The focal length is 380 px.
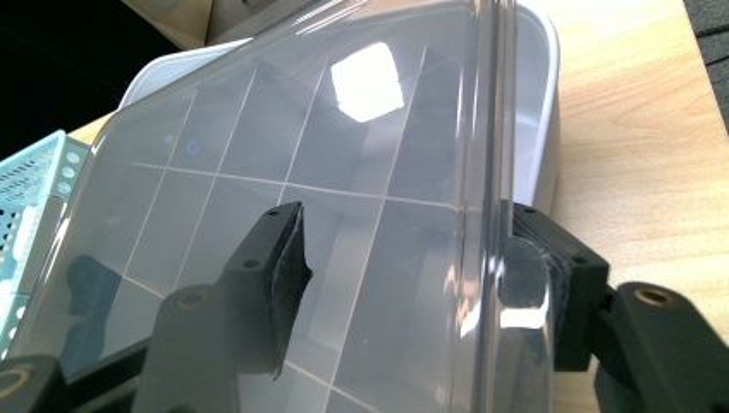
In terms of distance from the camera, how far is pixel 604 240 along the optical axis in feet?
0.545

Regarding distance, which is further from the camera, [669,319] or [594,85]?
[594,85]

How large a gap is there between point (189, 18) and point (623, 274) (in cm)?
221.1

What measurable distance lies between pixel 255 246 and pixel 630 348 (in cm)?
7.2

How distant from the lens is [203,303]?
0.224ft

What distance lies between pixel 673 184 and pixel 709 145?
0.070 ft

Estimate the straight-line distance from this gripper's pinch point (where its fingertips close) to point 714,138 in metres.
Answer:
0.150

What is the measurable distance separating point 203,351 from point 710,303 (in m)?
0.180

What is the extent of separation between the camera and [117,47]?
119.6 centimetres

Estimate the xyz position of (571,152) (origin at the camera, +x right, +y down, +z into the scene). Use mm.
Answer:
(103, -26, 184)

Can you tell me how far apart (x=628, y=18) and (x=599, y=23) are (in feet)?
0.041

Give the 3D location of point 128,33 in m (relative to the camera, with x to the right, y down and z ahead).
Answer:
(-0.762, -0.557, 1.198)

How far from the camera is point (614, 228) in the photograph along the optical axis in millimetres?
165

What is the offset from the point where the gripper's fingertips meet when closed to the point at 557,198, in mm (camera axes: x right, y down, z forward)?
(86, -10, 69)

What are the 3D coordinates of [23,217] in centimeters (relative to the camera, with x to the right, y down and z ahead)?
(-46.5, 1.6, 50.7)

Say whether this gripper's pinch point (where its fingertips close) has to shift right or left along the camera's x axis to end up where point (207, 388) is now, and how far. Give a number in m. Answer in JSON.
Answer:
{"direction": "left", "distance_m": 0.030}

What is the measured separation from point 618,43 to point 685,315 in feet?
0.579

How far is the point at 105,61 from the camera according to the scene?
119.3 centimetres

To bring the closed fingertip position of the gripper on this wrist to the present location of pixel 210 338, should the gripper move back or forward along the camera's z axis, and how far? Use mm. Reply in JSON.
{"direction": "back", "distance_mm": 53}

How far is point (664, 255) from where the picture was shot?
15.4 centimetres

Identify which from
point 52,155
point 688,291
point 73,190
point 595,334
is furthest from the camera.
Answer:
point 52,155

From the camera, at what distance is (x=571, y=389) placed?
15.5 cm

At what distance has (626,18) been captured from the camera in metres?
0.189

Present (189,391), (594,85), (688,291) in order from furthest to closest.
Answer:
(594,85)
(688,291)
(189,391)

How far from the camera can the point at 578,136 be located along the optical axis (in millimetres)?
184

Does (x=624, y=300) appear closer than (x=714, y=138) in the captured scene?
Yes

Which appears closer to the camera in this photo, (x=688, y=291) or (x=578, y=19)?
(x=688, y=291)
